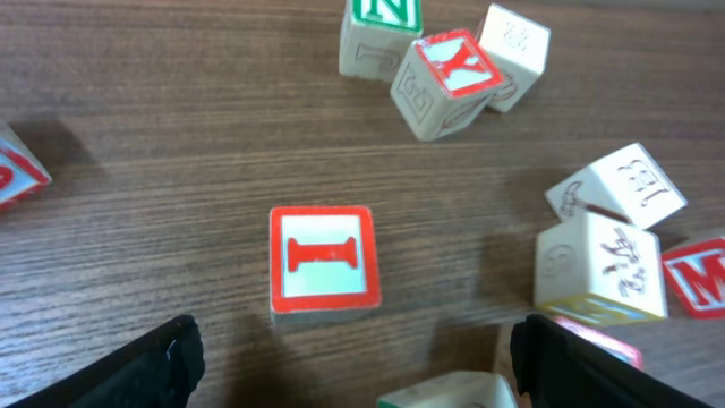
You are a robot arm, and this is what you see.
Q: Trimming the picture from its right side, which would disappear sooner: the white cube at <600, 287> or the pale cube at <449, 79>?
A: The white cube
Q: On which side of the white cube at <600, 287>, left or right as the camera sees it, should a brace go so it doesn't tip when the gripper pulls it sideways?
A: Left
